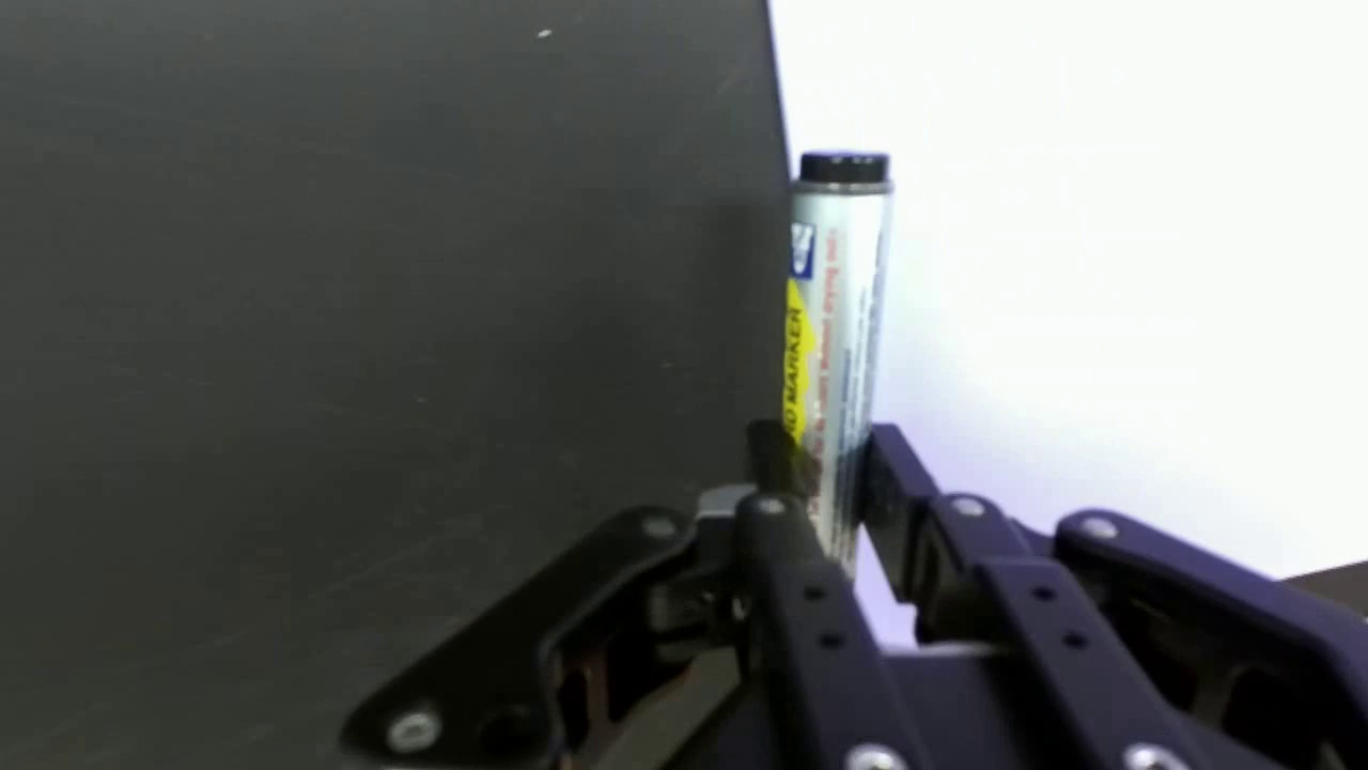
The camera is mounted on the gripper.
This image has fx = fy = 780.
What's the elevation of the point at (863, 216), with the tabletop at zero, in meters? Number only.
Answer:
0.056
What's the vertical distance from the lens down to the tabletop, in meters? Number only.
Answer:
0.195
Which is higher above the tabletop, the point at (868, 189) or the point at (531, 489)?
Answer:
point at (868, 189)
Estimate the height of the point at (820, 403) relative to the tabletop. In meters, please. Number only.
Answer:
0.057
